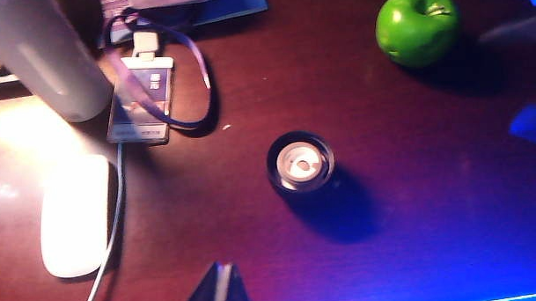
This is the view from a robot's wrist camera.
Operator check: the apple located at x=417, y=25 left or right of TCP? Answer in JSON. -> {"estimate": "right"}
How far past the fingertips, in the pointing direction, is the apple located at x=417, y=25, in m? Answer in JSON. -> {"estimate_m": 0.314}
